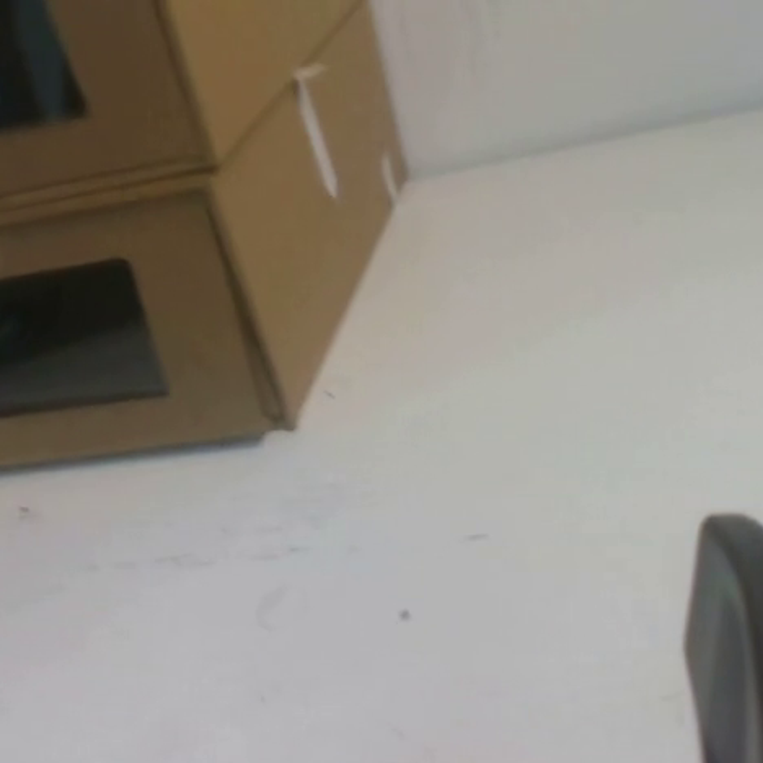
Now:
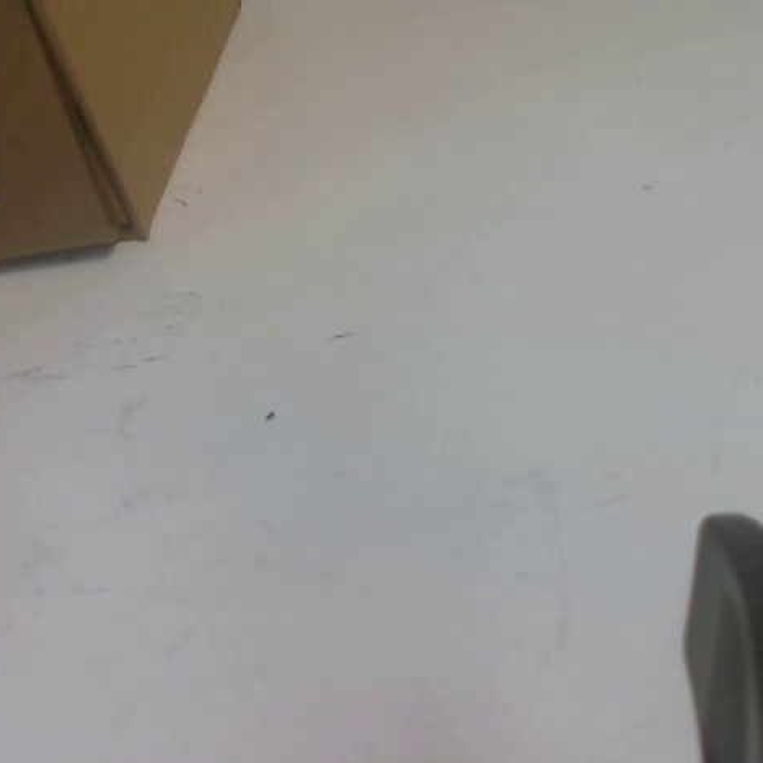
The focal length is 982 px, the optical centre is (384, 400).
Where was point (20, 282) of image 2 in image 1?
[179, 465]
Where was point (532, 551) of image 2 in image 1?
out of view
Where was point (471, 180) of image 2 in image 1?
[606, 387]
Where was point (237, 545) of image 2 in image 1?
[367, 753]
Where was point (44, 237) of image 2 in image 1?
[204, 425]
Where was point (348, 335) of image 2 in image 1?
[481, 538]
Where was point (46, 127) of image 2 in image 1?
[216, 332]
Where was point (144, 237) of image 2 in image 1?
[292, 426]
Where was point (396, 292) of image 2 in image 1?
[530, 498]
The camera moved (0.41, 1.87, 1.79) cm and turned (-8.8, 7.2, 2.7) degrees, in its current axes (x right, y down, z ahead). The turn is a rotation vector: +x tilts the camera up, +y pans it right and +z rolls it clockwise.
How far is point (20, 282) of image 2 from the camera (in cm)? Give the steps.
Same point in image 1: (179, 465)
Lens distortion: small
Corrected for the turn = (179, 465) rotated by (8.8, -7.2, -2.7) degrees = (45, 326)
Shift in y = 326 - 282 = 44 px
Pixels from centre = 326 - 400 = -74 px
Depth = (focal length * move down - pixels from centre * move ahead) / shift = (982 * 1.87 - (-74) * 1.79) / 44 = (1836.34 - (-132.46)) / 44 = 1968.8 / 44 = 44.7 cm
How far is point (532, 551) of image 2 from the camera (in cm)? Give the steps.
Same point in image 1: out of view, so can't triangulate
Depth: about 27.6 cm
